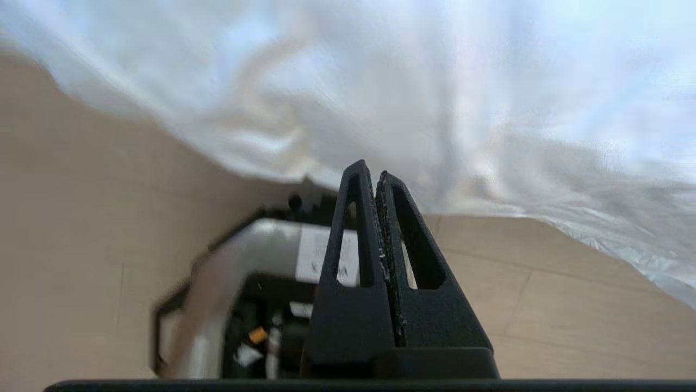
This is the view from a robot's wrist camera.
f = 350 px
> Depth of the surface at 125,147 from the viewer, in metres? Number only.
0.753
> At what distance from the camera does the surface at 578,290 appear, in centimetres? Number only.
87.0
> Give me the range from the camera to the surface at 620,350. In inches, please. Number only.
36.6
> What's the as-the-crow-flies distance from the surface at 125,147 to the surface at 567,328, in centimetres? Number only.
116.1
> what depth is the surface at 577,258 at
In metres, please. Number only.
0.838
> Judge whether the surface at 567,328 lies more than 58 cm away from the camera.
yes
